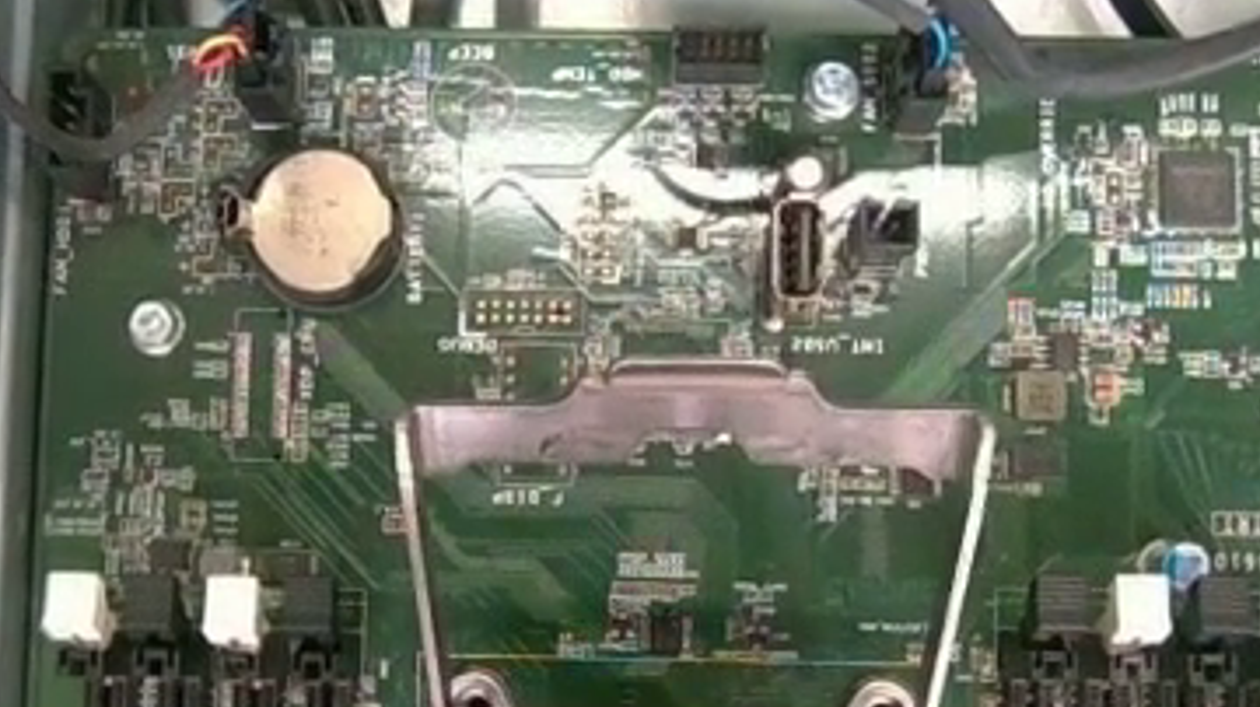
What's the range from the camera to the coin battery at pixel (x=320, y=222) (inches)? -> about 7.5 in
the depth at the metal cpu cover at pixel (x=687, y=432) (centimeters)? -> about 19.1 cm
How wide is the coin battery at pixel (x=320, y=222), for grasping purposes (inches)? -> about 0.9 in
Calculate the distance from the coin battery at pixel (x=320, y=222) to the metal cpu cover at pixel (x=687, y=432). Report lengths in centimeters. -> about 5.8 cm
